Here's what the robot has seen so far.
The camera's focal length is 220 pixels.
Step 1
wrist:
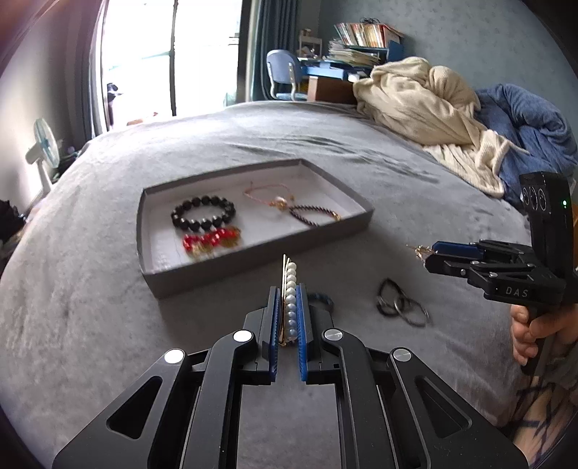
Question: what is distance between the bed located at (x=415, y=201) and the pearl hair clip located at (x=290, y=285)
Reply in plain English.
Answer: Approximately 38.6 cm.

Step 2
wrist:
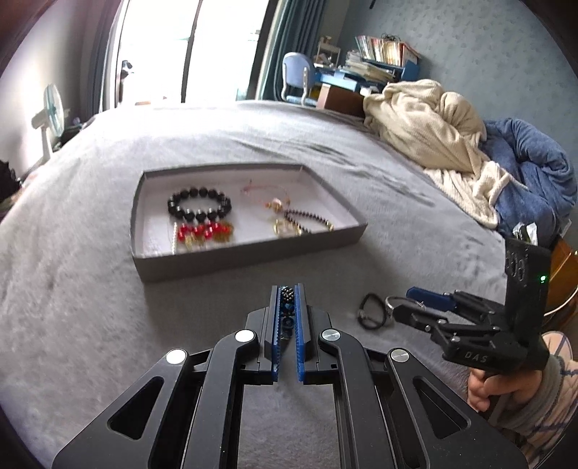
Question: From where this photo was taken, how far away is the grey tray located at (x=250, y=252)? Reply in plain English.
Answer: Roughly 21.9 cm.

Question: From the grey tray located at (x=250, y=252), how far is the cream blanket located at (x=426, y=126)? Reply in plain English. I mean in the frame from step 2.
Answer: roughly 101.9 cm

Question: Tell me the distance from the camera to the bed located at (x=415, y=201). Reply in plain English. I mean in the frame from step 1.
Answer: I'd say 39.6 cm.

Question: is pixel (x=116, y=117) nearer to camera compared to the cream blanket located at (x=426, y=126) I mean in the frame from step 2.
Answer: Yep

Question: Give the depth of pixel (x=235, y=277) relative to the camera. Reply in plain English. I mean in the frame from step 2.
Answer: Approximately 21.8 cm.

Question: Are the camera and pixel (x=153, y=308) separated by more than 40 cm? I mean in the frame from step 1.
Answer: Nope

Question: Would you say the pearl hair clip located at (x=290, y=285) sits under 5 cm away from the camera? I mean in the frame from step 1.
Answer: Nope

